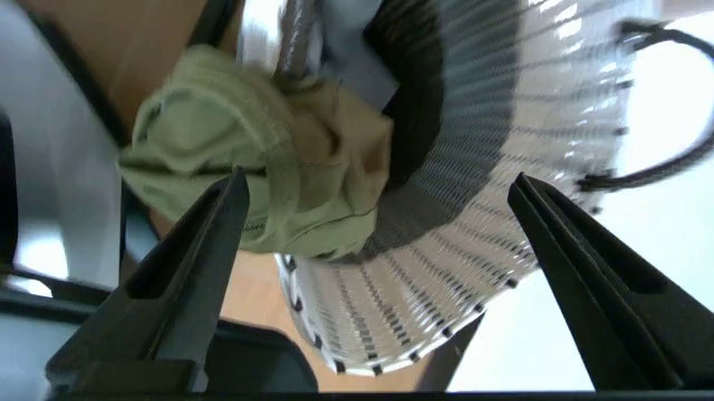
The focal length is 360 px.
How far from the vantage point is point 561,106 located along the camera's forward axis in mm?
377

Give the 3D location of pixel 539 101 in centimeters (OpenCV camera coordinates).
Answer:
(20.5, -11.1, 40.0)

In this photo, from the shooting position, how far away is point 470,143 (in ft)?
1.618

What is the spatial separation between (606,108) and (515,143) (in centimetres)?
10.2

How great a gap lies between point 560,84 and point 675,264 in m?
0.413

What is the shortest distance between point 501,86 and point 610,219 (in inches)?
16.19

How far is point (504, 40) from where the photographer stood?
0.426 metres

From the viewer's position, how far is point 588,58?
0.345m

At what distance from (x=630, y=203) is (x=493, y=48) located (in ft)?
1.438

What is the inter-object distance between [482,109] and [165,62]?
0.459 metres

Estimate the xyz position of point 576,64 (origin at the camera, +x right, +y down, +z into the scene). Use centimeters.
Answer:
(22.0, -13.7, 35.7)

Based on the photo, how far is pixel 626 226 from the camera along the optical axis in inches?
25.35

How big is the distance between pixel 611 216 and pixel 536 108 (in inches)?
15.98

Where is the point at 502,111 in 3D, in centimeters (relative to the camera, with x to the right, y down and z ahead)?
(18.3, -11.1, 44.7)

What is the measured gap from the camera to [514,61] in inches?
16.63

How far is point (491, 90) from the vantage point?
18.24 inches

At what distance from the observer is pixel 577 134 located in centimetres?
36.3

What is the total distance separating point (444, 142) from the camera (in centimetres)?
54.4
